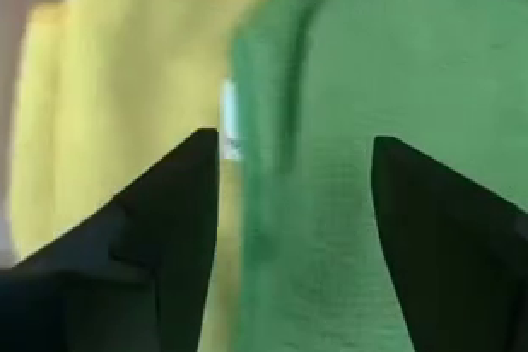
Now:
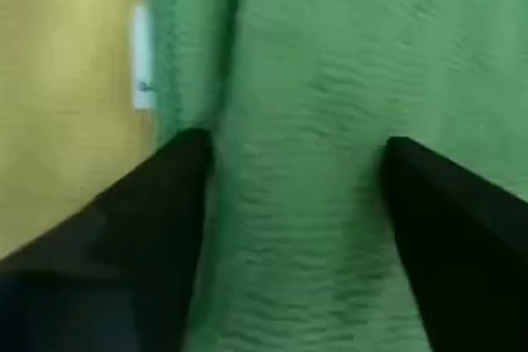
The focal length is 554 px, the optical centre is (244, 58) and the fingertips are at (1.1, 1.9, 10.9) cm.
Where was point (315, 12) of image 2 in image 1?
[359, 78]
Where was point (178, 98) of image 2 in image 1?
[257, 150]
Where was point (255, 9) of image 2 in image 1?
[311, 79]
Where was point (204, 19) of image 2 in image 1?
[274, 89]
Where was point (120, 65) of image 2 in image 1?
[216, 128]
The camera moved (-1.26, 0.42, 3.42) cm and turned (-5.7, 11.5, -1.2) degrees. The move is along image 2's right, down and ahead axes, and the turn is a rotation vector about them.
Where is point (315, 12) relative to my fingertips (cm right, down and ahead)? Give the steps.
Match in image 1: (359, 78)
Lens distortion: small
With the camera's turn undone = (359, 78) rotated by (5.7, -11.5, 1.2) degrees = (246, 24)
Parallax in x = 246 - 315 = -69 px
Pixels from centre = 246 - 244 = 2 px
Depth = (focal length * move right - pixels from centre * move ahead) / parallax = (554 * (-1.26) - 2 * 3.42) / (-69) = (-698.04 - 6.84) / (-69) = -704.88 / (-69) = 10.2 cm
Right of the camera = (x - centre x) * depth / focal length = (315 - 244) * 10.2 / 554 = 1.3 cm
Down from the camera = (y - centre y) * depth / focal length = (12 - 58) * 10.2 / 554 = -0.8 cm
Offset = (right, down, depth) - fingertips = (1.3, -0.8, 10.2) - (1.1, 1.9, 10.9) = (0.2, -2.7, -0.7) cm
Is that point where the fingertips would close? no
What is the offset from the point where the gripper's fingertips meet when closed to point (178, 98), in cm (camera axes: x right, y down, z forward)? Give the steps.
Match in image 1: (257, 150)
Lens distortion: small
With the camera's turn undone = (257, 150) rotated by (5.7, -11.5, 1.2) degrees = (144, 94)
Parallax in x = 144 - 178 = -34 px
Pixels from centre = 144 - 244 = -100 px
Depth = (focal length * move right - pixels from centre * move ahead) / parallax = (554 * (-1.26) - (-100) * 3.42) / (-34) = (-698.04 - (-342)) / (-34) = -356.04 / (-34) = 10.5 cm
Right of the camera = (x - centre x) * depth / focal length = (178 - 244) * 10.5 / 554 = -1.3 cm
Down from the camera = (y - centre y) * depth / focal length = (98 - 58) * 10.5 / 554 = 0.8 cm
Offset = (right, down, depth) - fingertips = (-1.3, 0.8, 10.5) - (1.1, 1.9, 10.9) = (-2.4, -1.1, -0.4) cm
Is that point where the fingertips would close? maybe
